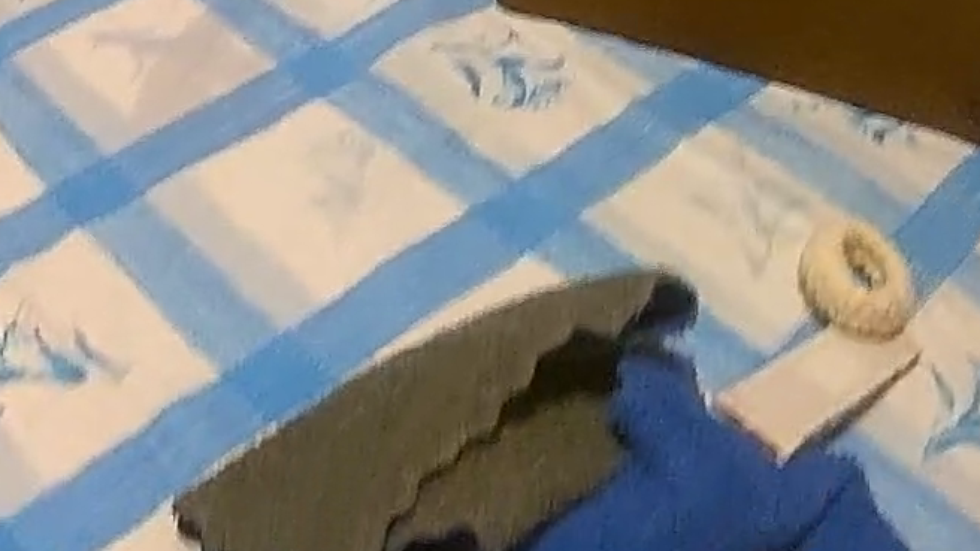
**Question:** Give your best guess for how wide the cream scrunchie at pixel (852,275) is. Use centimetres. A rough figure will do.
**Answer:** Something like 4cm.

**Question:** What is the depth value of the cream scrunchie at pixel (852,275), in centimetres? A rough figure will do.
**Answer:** Somewhere near 39cm.

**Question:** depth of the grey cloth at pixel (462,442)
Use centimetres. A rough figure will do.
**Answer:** It's about 28cm away.

